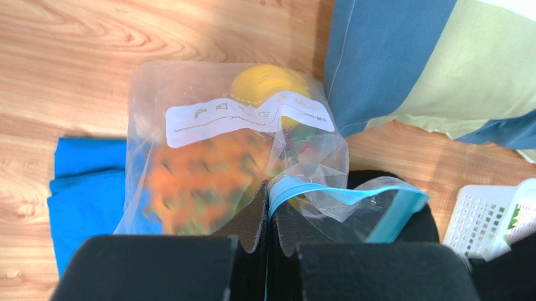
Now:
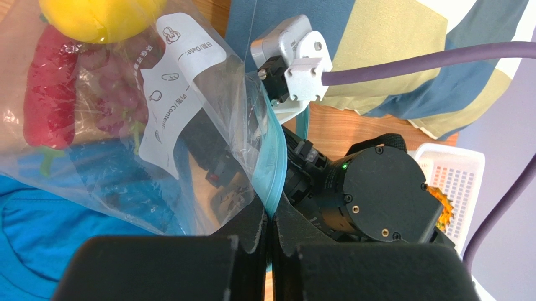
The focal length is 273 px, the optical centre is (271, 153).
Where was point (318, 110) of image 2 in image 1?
[404, 130]
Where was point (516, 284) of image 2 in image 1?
out of view
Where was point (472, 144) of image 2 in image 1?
out of view
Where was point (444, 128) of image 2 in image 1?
out of view
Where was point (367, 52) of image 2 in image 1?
[459, 70]
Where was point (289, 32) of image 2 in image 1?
moved
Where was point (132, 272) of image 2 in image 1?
on the gripper
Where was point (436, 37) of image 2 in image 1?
out of view
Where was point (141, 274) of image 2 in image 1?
on the gripper
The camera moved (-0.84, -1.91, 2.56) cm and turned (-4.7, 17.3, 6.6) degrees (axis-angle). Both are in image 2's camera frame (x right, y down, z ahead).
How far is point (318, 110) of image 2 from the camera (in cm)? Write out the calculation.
In image 1: (404, 130)
Lens distortion: small
Corrected for the turn = (404, 130) rotated by (4.7, -17.3, -6.6) degrees = (309, 101)
Shift in x = 309 - 318 = -9 px, too small to triangulate
Depth by eye ≈ 42.7 cm
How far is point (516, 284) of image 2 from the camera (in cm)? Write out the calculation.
In image 1: out of view, so can't triangulate
Depth by eye ≈ 69.3 cm
